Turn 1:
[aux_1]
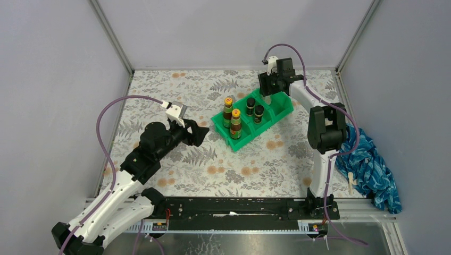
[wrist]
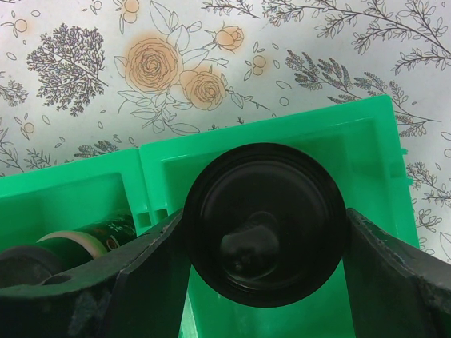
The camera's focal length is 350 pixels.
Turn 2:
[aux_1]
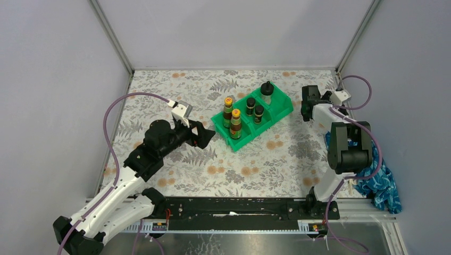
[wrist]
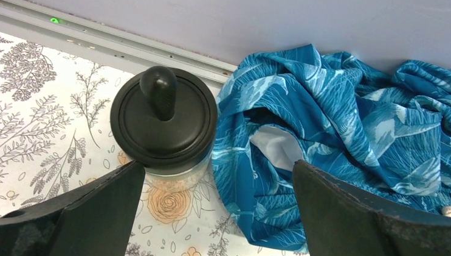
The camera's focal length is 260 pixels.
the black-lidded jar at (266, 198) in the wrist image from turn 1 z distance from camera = 120 millimeters
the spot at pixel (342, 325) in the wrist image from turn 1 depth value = 231 millimeters
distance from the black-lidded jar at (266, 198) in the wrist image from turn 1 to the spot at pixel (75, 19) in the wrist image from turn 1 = 214 millimeters
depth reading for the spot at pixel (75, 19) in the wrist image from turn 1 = 256 millimeters
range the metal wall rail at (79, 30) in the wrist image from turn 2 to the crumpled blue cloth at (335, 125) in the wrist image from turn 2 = 285 millimeters
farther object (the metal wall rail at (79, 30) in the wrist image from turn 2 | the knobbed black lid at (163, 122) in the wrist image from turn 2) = The metal wall rail
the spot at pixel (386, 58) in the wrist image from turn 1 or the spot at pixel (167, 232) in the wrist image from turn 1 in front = The spot at pixel (167, 232) in the wrist image from turn 1
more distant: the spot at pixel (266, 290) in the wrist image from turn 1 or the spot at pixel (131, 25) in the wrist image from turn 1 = The spot at pixel (131, 25) in the wrist image from turn 1
